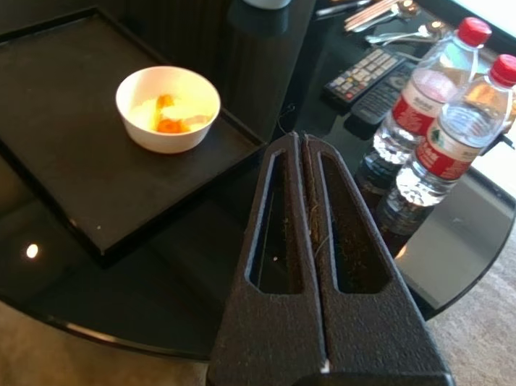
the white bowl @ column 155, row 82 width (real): 12.1 cm.
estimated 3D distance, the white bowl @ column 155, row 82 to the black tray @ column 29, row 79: 16.1 cm.
